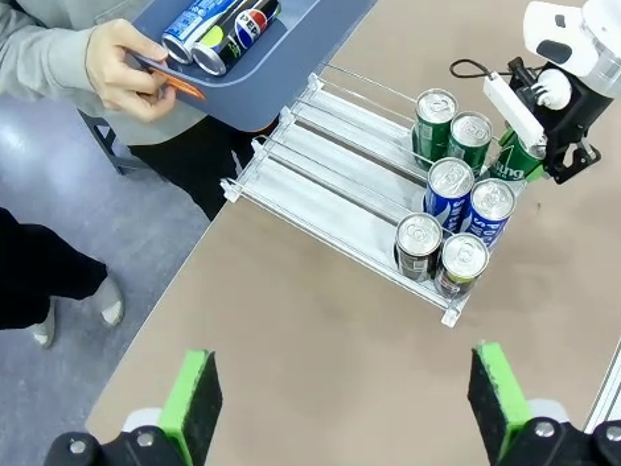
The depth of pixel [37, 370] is 1588 mm.
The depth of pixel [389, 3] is 805 mm.
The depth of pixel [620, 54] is 334 mm.
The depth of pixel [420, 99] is 555 mm.
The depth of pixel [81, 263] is 1398 mm.
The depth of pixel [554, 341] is 558 mm.
